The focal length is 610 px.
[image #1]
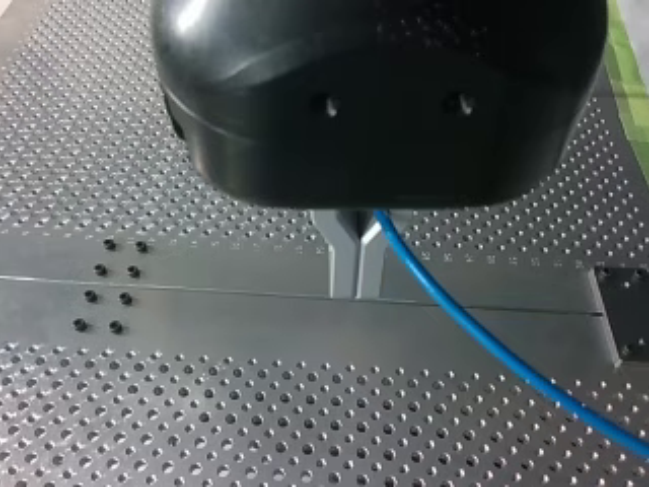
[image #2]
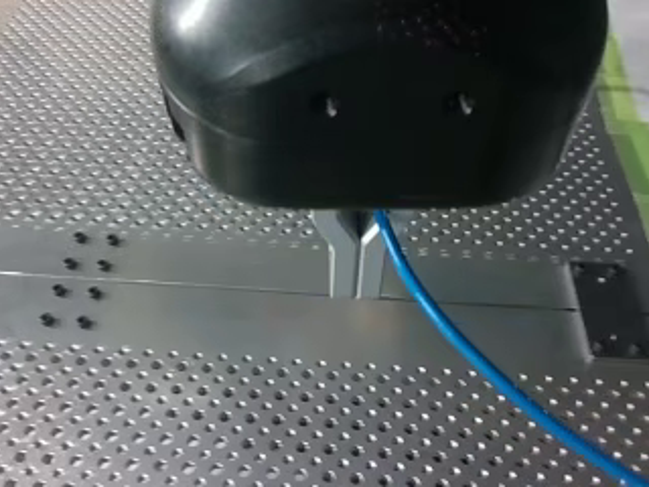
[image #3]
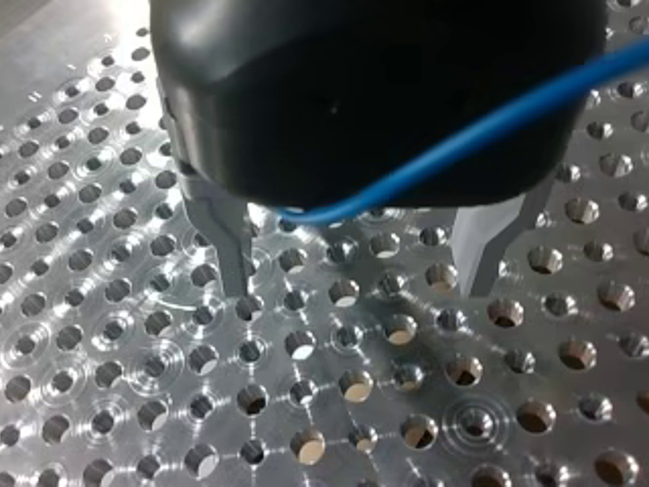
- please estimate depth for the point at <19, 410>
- Estimated at 175 millimeters.
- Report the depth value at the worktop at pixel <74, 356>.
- Its depth is about 182 millimeters.
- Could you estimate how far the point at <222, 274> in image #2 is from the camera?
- Maybe 548 millimeters.
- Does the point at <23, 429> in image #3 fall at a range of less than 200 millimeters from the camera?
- yes
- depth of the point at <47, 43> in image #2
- 768 millimeters.
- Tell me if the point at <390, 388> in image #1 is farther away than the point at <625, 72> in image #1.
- no
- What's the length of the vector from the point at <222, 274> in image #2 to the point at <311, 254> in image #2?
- About 84 millimeters apart.
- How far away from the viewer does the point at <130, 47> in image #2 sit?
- About 768 millimeters from the camera.
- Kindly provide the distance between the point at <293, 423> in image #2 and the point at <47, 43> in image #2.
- Best guess: 587 millimeters.
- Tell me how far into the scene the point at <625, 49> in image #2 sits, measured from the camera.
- I'd estimate 814 millimeters.
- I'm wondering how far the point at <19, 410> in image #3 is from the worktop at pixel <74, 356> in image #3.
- approx 21 millimeters
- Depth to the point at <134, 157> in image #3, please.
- It's about 225 millimeters away.
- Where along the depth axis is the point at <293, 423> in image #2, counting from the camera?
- Close to 458 millimeters.
